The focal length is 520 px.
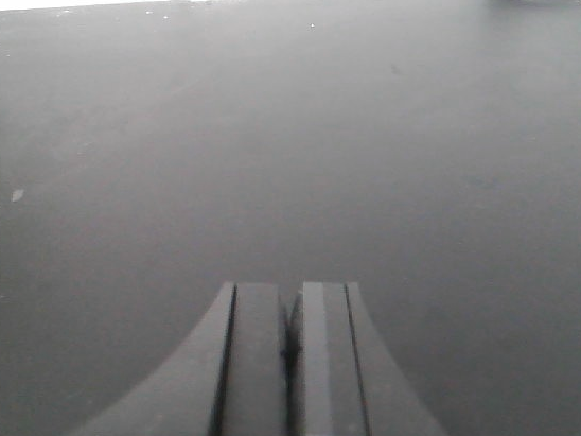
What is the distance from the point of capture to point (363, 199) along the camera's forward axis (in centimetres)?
36.7

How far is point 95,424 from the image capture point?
0.232 ft

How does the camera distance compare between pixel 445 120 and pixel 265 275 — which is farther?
pixel 445 120

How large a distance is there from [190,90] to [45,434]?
1.247ft

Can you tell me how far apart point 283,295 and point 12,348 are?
0.484 feet

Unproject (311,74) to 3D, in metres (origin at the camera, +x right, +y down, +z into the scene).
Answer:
(0.022, -0.153, 0.550)

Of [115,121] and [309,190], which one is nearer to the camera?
[309,190]

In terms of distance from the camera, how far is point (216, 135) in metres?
0.459

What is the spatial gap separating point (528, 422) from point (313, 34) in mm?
536

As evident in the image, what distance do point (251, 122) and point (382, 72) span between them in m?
0.159

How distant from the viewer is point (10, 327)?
29.8 centimetres

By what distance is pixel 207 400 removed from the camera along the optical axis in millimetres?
77

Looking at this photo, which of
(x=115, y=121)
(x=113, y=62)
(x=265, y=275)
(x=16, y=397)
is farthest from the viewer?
(x=113, y=62)

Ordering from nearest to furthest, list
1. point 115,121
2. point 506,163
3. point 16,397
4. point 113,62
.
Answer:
point 16,397, point 506,163, point 115,121, point 113,62

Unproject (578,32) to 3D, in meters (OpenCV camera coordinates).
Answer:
(0.329, -0.213, 0.590)

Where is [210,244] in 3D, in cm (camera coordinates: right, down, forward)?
(-5.2, 1.7, 34.1)

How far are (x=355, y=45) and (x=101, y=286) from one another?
1.401 ft

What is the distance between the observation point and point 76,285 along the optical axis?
0.318 m

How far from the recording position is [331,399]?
0.081 m

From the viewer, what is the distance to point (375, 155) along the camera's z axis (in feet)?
1.350

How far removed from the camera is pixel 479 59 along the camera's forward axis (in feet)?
1.778

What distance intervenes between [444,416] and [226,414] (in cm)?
18.2

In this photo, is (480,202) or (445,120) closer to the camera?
(480,202)
